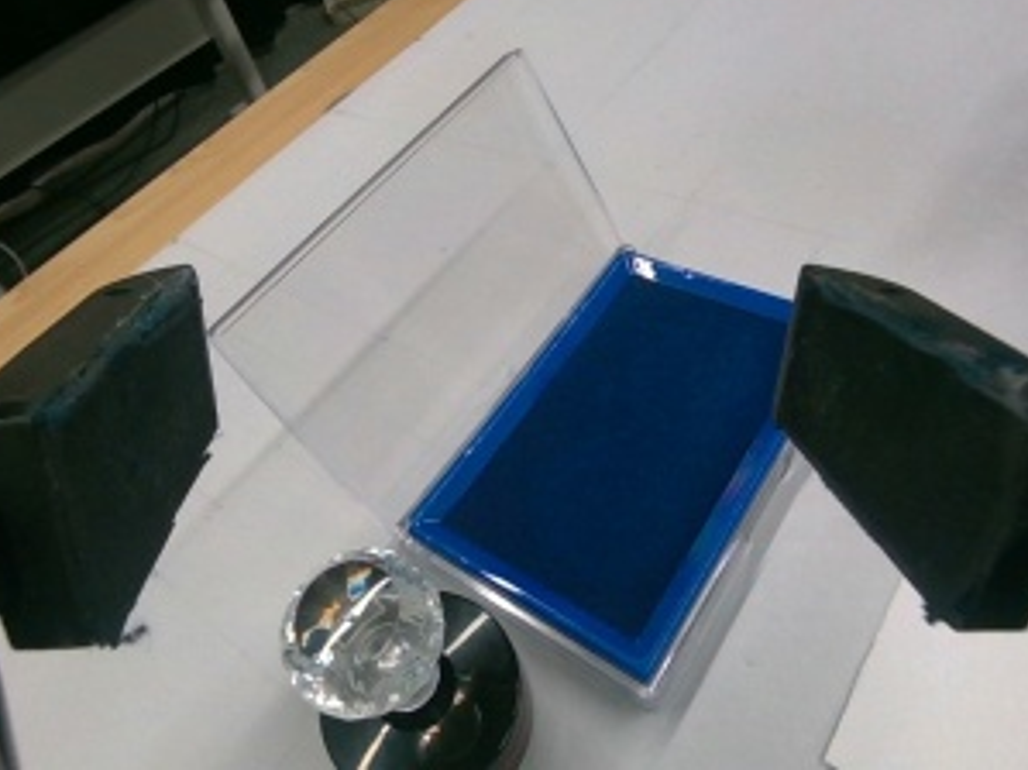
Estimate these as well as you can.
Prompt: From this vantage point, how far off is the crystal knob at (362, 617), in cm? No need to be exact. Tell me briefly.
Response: The distance from the camera to the crystal knob at (362, 617) is 15 cm.

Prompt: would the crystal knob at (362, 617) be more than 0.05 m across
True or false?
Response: False.

